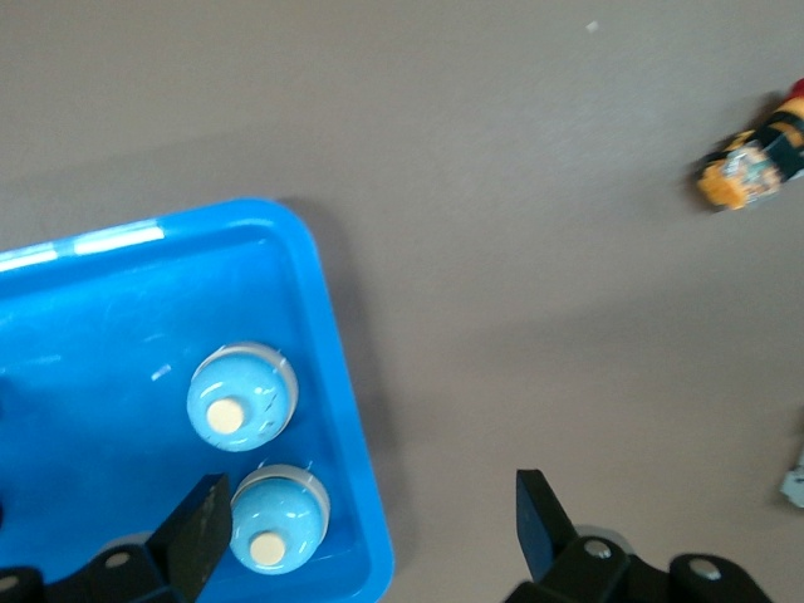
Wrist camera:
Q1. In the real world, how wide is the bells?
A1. Approximately 62 mm

